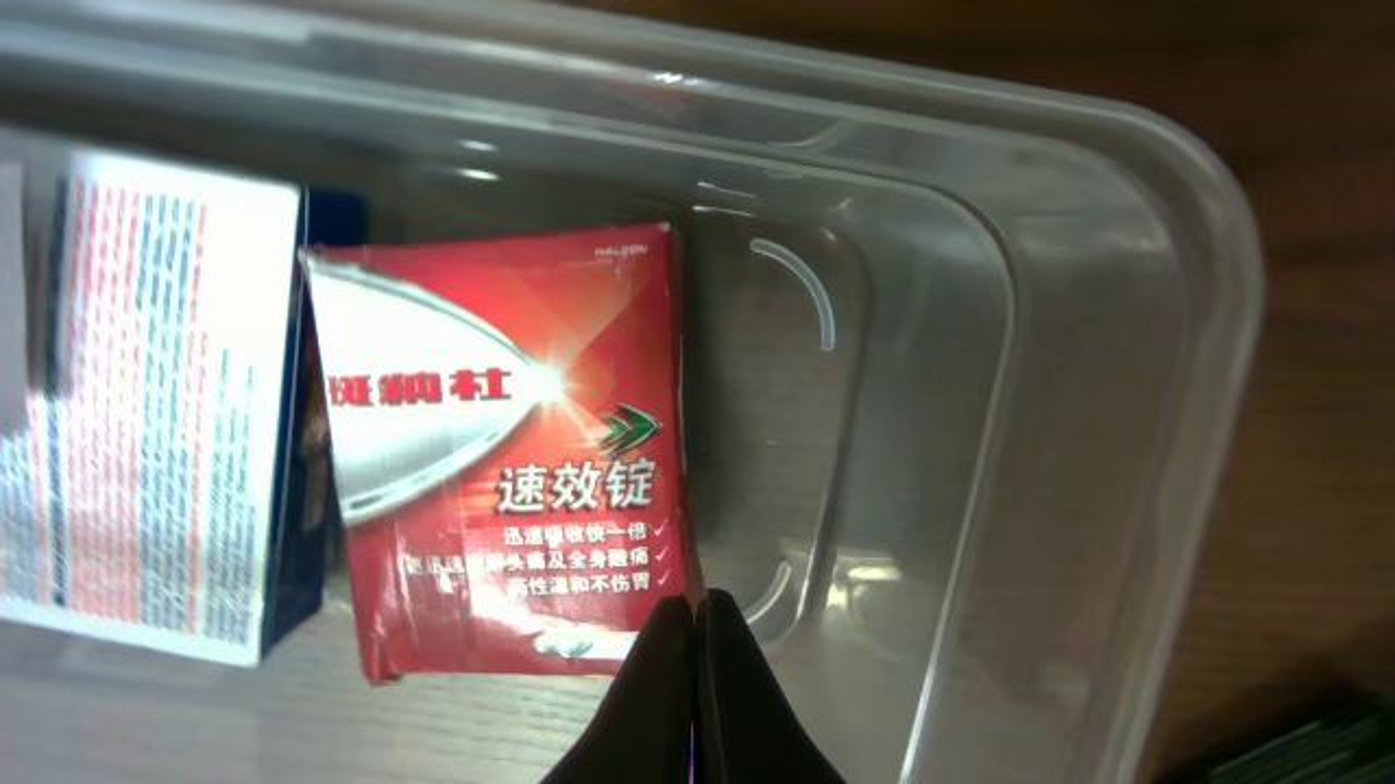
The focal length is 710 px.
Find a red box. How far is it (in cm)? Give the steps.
Location: (502, 338)
Edges: (488, 243), (519, 671)
Span in the image = √((519 - 488)² + (671 - 243)²) = 429 px
True span ≈ 8.3 cm
Distance from the camera = focal length × true span / span in the image = 710 × 8.3 / 429 = 13.7 cm
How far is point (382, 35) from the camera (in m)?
0.152
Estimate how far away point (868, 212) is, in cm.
16.3
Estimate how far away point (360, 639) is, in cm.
13.9
